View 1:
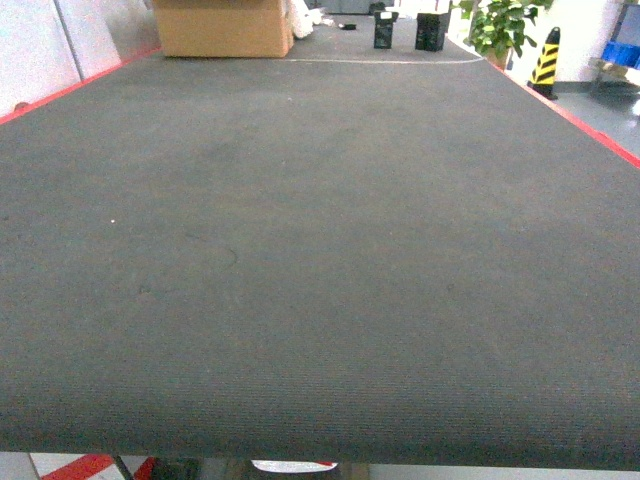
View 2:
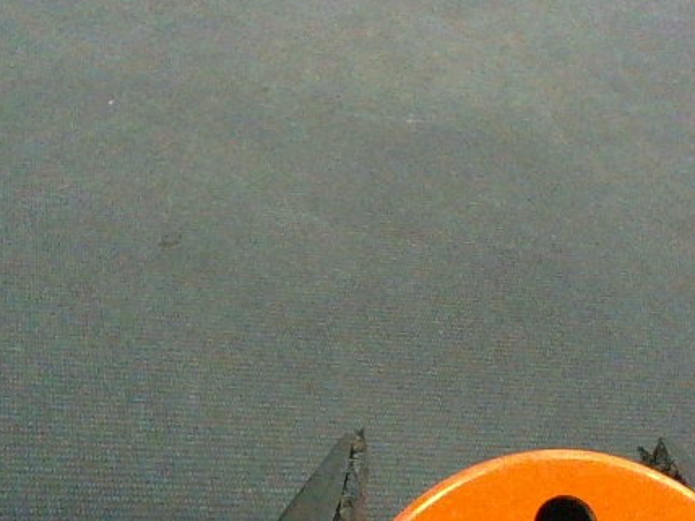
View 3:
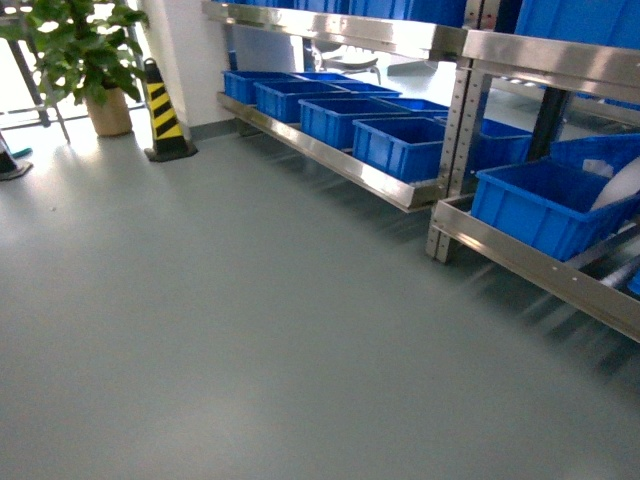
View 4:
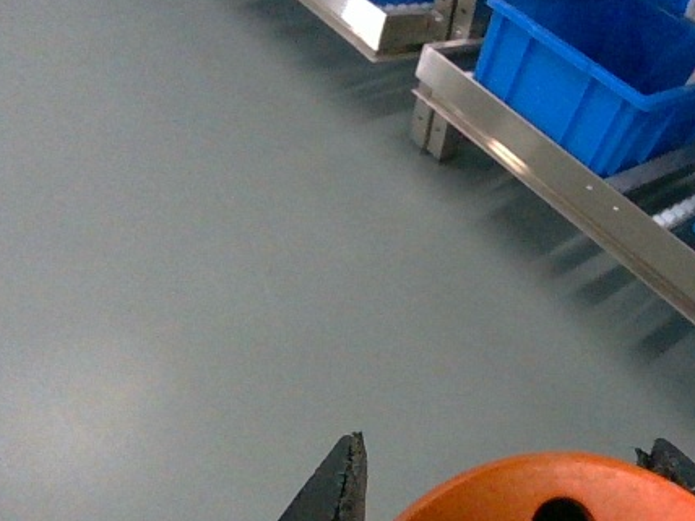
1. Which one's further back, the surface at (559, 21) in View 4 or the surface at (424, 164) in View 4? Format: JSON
{"value": "surface at (424, 164) in View 4"}
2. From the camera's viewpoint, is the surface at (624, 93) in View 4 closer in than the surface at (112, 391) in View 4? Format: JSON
{"value": true}
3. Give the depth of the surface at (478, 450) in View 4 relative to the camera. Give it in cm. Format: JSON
{"value_cm": 111.0}
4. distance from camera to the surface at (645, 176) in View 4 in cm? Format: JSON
{"value_cm": 110.8}
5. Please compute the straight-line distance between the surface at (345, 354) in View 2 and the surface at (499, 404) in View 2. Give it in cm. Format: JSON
{"value_cm": 7.0}
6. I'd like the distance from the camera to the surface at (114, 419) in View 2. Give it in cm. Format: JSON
{"value_cm": 25.9}
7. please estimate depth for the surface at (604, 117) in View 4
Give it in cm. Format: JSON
{"value_cm": 102.6}
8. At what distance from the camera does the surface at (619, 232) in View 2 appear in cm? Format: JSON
{"value_cm": 34.8}
